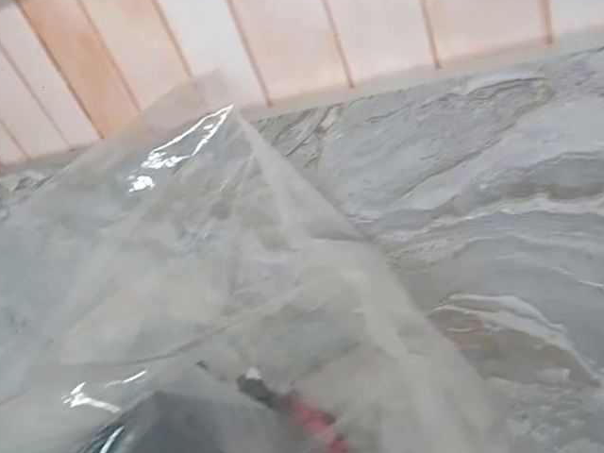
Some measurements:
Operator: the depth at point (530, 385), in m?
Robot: 0.333 metres
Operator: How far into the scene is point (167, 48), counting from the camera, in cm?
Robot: 57.6 centimetres
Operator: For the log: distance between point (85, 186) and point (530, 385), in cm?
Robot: 44.4 centimetres
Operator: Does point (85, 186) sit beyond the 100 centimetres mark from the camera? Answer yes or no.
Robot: no
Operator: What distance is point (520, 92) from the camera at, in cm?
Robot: 47.6 centimetres
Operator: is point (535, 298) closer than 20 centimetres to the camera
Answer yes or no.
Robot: no
